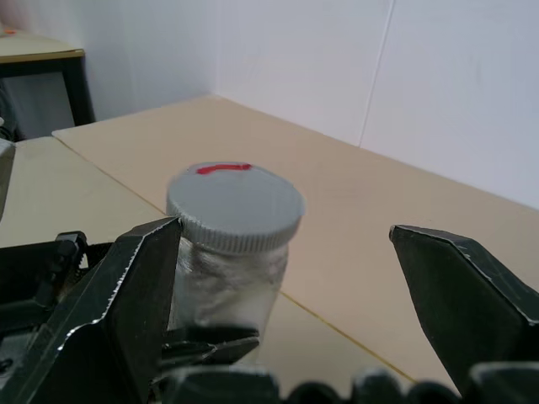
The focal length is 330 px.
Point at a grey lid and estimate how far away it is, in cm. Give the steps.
Location: (237, 208)
Endpoints: (167, 208), (303, 208)
Size in pixels = 303 − 167 = 136 px
True size ≈ 4.2 cm
Distance = focal length × true size ÷ size in pixels = 330 × 4.2 ÷ 136 = 10.2 cm
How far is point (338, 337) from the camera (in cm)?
27.1
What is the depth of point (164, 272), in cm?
8.4
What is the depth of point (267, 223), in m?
0.098
